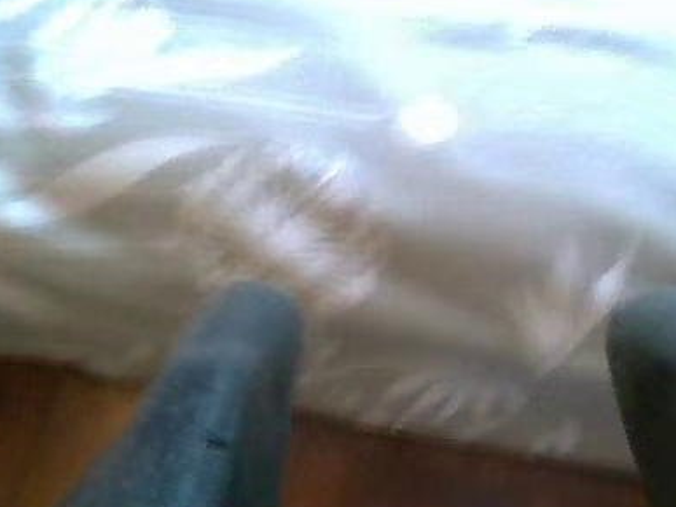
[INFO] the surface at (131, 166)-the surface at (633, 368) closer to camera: The surface at (633, 368)
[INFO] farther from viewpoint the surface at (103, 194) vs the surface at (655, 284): The surface at (103, 194)
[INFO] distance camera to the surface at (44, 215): 31.8 centimetres
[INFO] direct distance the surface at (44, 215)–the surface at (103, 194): 3.0 centimetres
